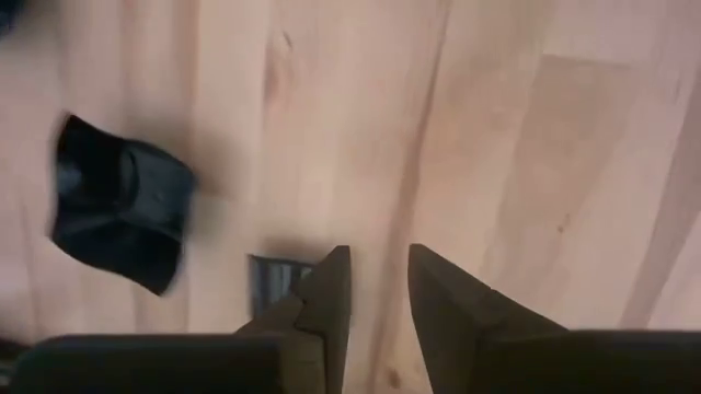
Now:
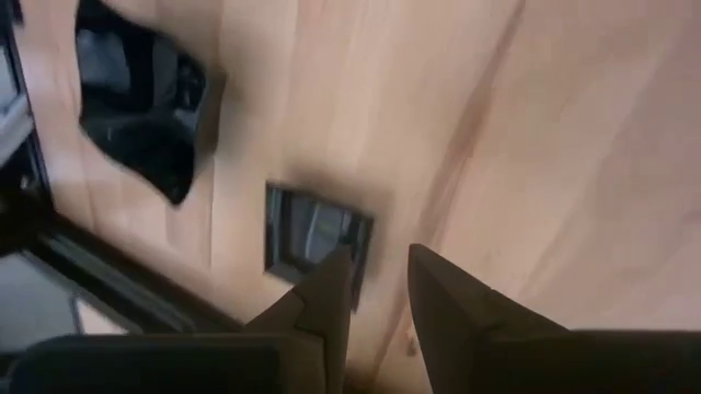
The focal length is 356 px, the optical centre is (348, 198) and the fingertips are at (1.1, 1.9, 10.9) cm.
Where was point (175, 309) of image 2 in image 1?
out of view
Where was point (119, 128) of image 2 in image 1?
[93, 230]
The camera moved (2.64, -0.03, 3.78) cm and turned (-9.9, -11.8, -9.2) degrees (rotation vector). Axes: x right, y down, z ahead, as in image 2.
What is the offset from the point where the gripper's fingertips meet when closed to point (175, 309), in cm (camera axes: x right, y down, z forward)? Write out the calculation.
Match in image 1: out of view, so can't triangulate
Depth ≈ 27.3 cm
Right of the camera ≈ -13.4 cm
Down from the camera ≈ 8.6 cm
From the fingertips = (right, down, depth) - fingertips = (-13.4, 8.6, 27.3) - (1.1, 1.9, 10.9) = (-14.5, 6.7, 16.4) cm
Between the fingers? no
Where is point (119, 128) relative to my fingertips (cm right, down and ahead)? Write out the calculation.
Match in image 1: (93, 230)
Lens distortion: small
With the camera's turn undone = (93, 230) rotated by (9.9, 11.8, 9.2) degrees = (192, 137)
Shift in x = 192 - 119 = 73 px
Pixels from centre = 192 - 348 = -156 px
Depth = (focal length · move right - pixels from centre · move ahead) / shift = (356 · 2.64 - (-156) · 3.78) / 73 = (939.84 - (-589.68)) / 73 = 1529.52 / 73 = 21.0 cm
Right of the camera ≈ -13.7 cm
Down from the camera ≈ -4.2 cm
From the fingertips = (right, down, depth) - fingertips = (-13.7, -4.2, 21.0) - (1.1, 1.9, 10.9) = (-14.8, -6.1, 10.1) cm
Between the fingers? no
